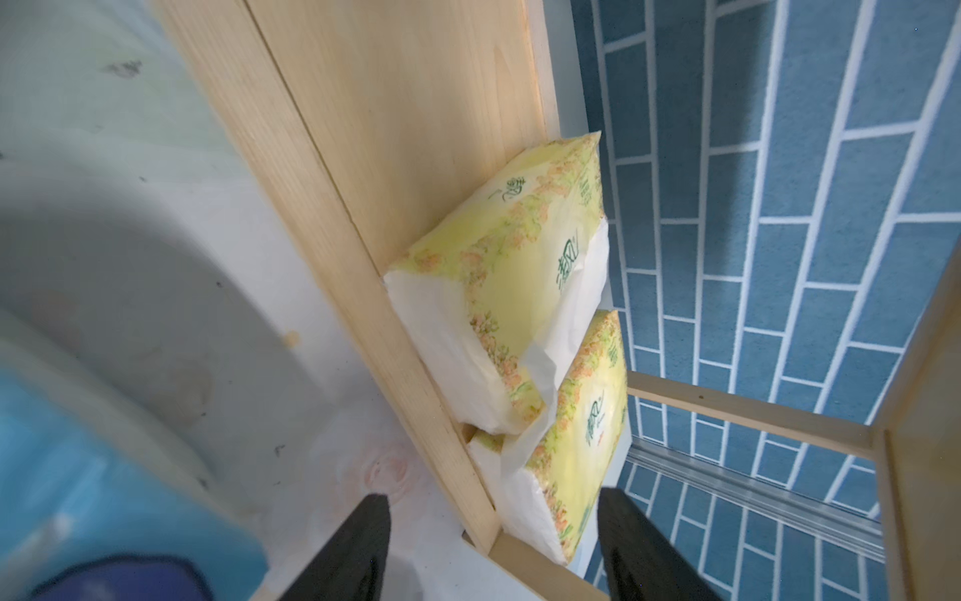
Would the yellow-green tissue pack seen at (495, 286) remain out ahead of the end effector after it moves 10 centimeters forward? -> no
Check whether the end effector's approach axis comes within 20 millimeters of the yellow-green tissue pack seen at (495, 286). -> no
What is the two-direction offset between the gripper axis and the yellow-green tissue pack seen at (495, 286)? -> 0.3 centimeters right, then 3.9 centimeters up
